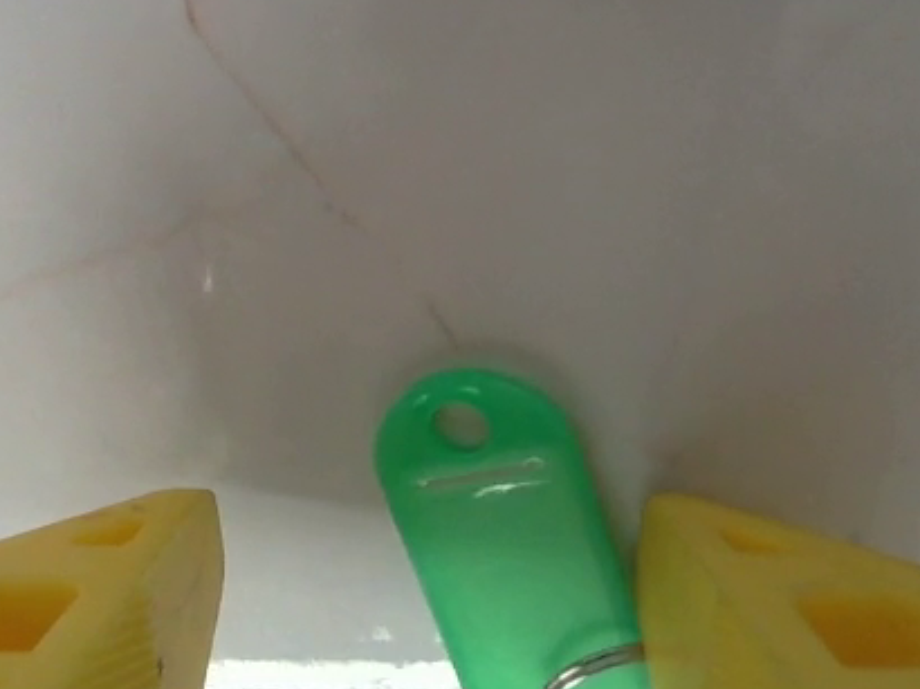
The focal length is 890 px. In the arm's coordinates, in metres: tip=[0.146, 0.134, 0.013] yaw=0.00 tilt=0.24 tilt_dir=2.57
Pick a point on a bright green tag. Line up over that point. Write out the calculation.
Bright green tag: pixel (490, 490)
Going straight down, the gripper lands at: (430, 534)
Error right in the picture ~ 0.006 m
Error up in the picture ~ 0.007 m
Picture right, in the arm's axes = (cos(yaw), sin(yaw)) = (cos(0.00), sin(0.00)) = (1.000, 0.000)
Picture up, in the arm's axes = (-sin(yaw), cos(yaw)) = (0.000, 1.000)
Move = error right * picture right + error up * picture up = 0.006 * (1.000, 0.000) + 0.007 * (0.000, 1.000) = (0.006, 0.007) m
New position = tip + move = (0.146, 0.134) + (0.006, 0.007) = (0.152, 0.141) m
Distance to move = sqrt(0.006**2 + 0.007**2) = 0.009 m
Lined up to begin with (within 0.02 m)? 0.009 < 0.02, so yes
